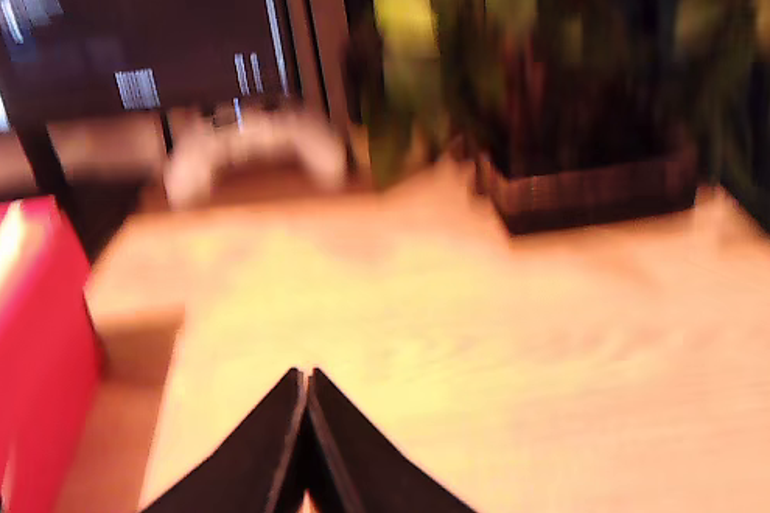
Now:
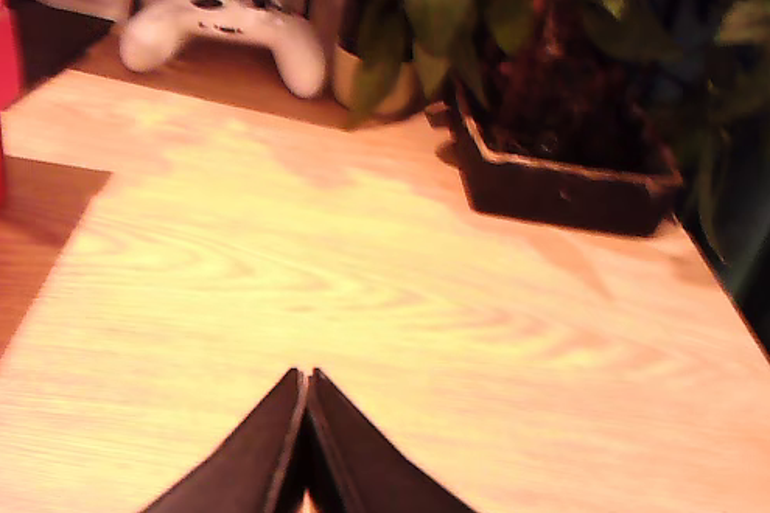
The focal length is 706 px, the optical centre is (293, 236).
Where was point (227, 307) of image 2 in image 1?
hidden
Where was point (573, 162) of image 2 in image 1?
[590, 166]
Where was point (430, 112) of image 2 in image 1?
[452, 148]
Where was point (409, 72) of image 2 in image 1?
[419, 125]
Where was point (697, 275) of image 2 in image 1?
[741, 236]
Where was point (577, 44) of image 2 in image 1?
[557, 60]
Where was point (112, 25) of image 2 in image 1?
[154, 169]
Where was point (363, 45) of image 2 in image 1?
[367, 121]
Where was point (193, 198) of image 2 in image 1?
[259, 307]
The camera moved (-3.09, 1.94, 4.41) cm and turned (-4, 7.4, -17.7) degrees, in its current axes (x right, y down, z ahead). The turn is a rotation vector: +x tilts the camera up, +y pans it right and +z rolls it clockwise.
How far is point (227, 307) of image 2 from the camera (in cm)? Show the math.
Match in image 1: hidden, so can't triangulate
Estimated depth ≈ 34.1 cm
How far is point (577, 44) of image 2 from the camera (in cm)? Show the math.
Match in image 1: (557, 60)
Lens distortion: small
Without the rotation = (557, 60) rotated by (4, -7.4, 17.7) degrees = (508, 89)
Shift in x = 508 - 577 = -69 px
Pixels from centre = 508 - 293 = 215 px
Depth = (focal length × move right - pixels from centre × move ahead) / shift = (706 × (-3.09) - 215 × 4.41) / (-69) = (-2181.54 - 948.15) / (-69) = -3129.69 / (-69) = 45.4 cm
